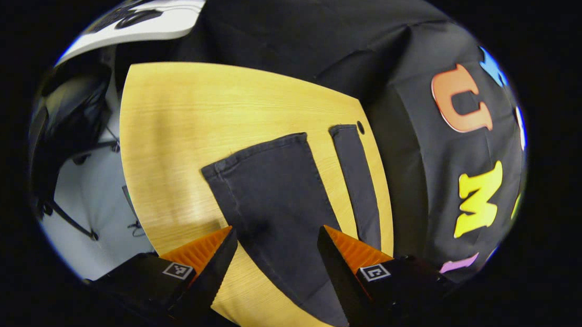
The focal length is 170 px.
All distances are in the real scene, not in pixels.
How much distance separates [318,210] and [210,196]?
0.191 meters

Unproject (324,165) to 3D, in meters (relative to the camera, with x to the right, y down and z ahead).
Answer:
(0.068, 0.004, 0.338)

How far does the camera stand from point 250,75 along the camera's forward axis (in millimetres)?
252

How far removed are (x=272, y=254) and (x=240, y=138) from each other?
187 mm

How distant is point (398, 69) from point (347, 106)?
0.331 metres

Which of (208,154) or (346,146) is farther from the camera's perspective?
(346,146)

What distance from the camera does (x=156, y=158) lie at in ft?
0.441

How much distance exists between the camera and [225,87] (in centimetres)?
21.0

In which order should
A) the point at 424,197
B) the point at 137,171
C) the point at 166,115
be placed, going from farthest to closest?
1. the point at 424,197
2. the point at 166,115
3. the point at 137,171

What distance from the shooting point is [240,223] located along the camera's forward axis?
0.184m

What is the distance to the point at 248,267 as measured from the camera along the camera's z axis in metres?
0.173

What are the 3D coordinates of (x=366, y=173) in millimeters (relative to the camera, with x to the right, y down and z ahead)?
(236, 35, 485)

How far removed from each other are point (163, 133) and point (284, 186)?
183mm

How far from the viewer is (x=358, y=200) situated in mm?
411

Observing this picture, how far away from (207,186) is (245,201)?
0.170 ft

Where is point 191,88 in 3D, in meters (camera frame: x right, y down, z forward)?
(-0.129, -0.113, 0.174)

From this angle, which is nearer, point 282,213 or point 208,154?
point 208,154

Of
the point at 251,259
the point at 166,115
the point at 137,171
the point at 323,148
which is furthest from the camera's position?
the point at 323,148

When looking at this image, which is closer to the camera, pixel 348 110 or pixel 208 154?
pixel 208 154

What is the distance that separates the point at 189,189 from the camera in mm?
154

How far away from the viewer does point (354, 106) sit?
0.609 m

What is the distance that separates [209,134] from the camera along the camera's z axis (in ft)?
0.601

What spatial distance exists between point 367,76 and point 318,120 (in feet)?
1.597
